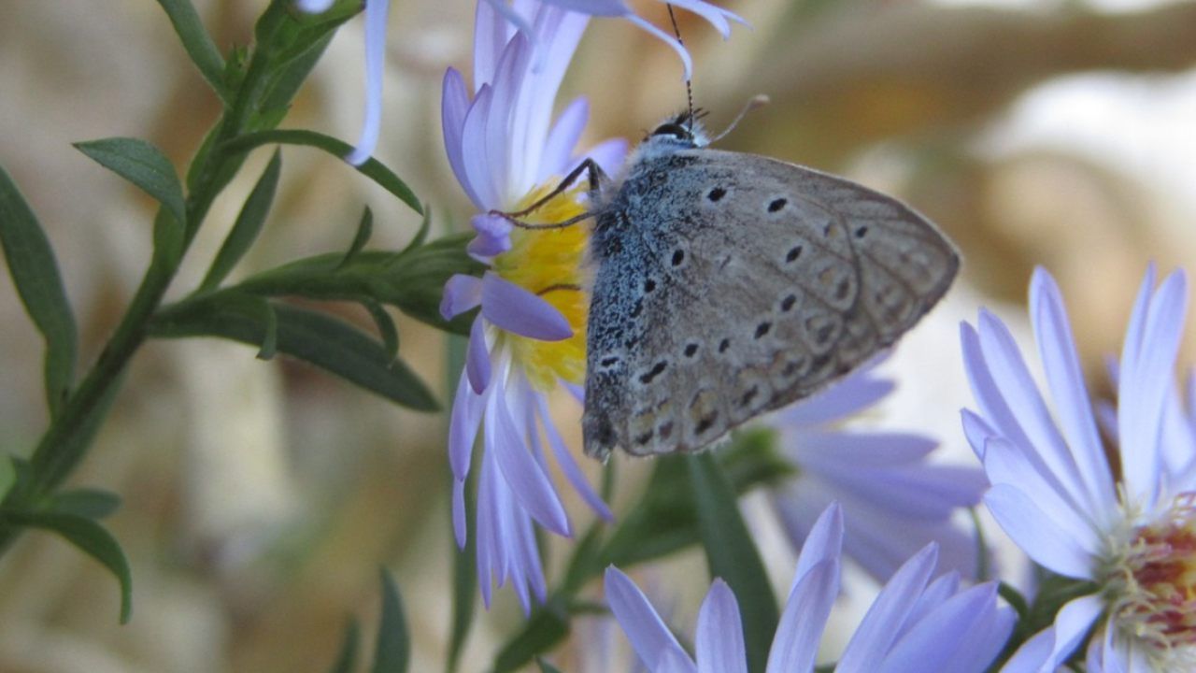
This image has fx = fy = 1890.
> How far away does the yellow disc floret at [551, 282] sit from the point where this was shot?
I'd say 8.1 cm.
> In this picture, how far from the camera is the butterfly at [737, 289]?
Approximately 7.7 cm.
> Depth difference? the point at [554, 132] vs. the point at [605, 4].
Around 2.2 cm deeper.
> From where this photo was taken, how far away is the narrow pointed leaf at [299, 343]?
Looks like 7.5 cm.
> How far from the camera would you say the point at [906, 301] is?
Estimated at 7.3 cm.
